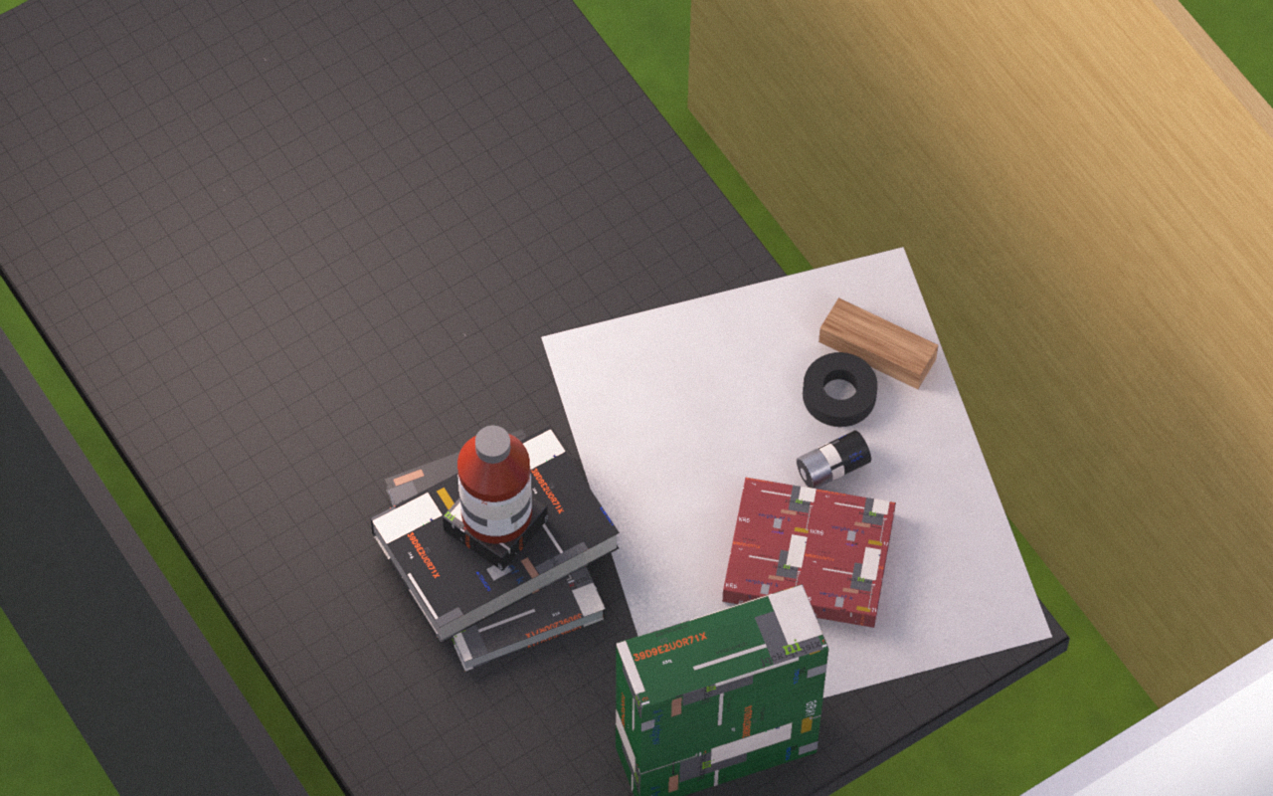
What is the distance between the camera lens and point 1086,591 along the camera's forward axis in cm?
431.2

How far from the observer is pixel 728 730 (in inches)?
126.66

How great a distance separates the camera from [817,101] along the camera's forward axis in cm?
429.3

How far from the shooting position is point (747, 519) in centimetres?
341.4

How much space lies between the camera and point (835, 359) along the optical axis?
3501 millimetres

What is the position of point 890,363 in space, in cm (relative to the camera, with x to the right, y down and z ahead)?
(23.4, -3.2, 349.4)

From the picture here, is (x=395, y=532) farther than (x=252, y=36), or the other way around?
(x=252, y=36)

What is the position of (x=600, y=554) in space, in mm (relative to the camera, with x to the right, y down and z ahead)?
(-33, 140, 3394)

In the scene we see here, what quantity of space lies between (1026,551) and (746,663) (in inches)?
51.54

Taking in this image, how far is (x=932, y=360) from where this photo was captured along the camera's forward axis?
350.7cm

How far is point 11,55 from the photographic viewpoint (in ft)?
12.083

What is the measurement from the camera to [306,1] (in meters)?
3.716

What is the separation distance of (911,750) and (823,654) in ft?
3.757

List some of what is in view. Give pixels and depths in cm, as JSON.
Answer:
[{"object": "battery", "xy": [833, 460], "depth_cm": 343.5}, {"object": "box", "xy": [811, 548], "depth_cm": 340.0}]

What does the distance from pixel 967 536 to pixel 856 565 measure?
11.3cm

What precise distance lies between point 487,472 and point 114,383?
44.5 centimetres

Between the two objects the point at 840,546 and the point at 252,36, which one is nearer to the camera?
the point at 840,546
